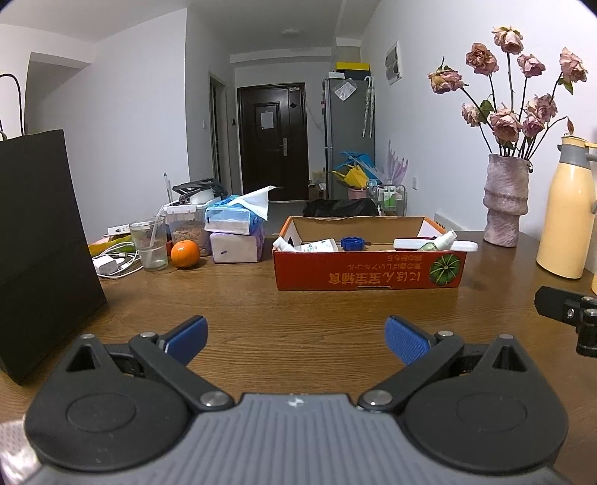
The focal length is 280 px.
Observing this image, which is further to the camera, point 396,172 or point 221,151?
point 221,151

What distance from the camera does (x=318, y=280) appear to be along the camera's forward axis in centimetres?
44.8

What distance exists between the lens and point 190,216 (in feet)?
1.916

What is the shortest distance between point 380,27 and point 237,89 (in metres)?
2.896

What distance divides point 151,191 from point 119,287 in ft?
8.379

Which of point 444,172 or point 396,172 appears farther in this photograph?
point 396,172

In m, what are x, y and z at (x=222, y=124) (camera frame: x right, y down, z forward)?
(-1.118, -1.847, 3.771)

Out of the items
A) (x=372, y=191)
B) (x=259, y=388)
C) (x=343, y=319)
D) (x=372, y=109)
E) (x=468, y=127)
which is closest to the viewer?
(x=259, y=388)

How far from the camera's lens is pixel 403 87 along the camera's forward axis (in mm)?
1814

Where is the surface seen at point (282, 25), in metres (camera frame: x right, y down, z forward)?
(-0.197, -2.953, 2.809)

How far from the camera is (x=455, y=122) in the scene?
1.188 m

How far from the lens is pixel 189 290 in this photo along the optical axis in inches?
18.60

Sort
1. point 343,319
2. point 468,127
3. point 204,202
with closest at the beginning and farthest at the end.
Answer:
point 343,319
point 204,202
point 468,127

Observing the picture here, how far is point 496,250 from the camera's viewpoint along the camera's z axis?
57.8 centimetres

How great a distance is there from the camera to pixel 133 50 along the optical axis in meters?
2.078

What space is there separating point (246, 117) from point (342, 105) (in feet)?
7.301

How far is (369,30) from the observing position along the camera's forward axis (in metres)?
2.392

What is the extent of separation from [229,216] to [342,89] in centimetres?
282.2

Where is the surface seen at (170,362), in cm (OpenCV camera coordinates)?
(-3.9, 3.5, 7.4)

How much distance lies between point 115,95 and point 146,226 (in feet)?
9.583

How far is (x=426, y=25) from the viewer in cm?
118.7

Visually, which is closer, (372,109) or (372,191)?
(372,191)

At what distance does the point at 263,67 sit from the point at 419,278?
15.888ft
